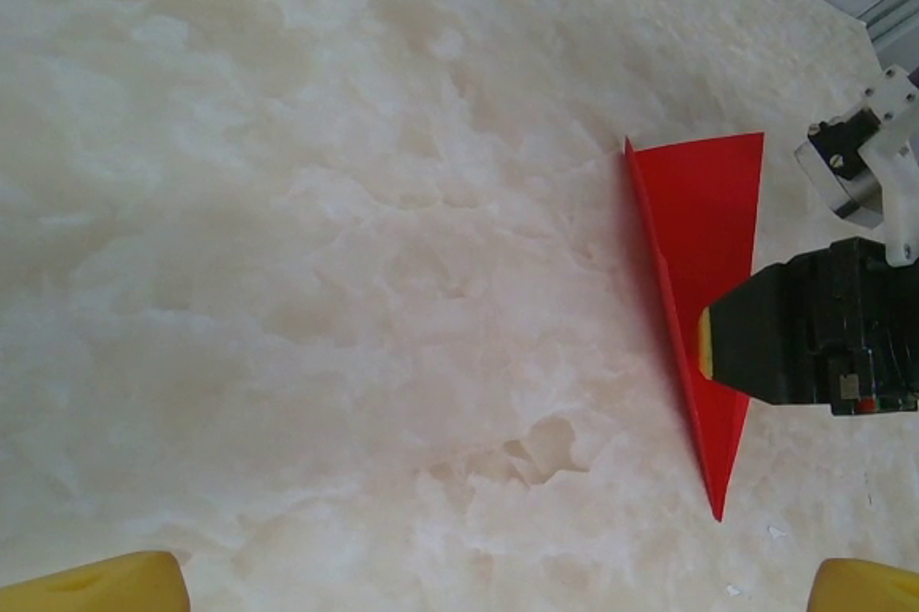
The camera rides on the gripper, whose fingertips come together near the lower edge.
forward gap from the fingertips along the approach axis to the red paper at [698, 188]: 29.7cm
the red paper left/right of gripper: Right
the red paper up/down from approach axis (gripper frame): 0.3cm up
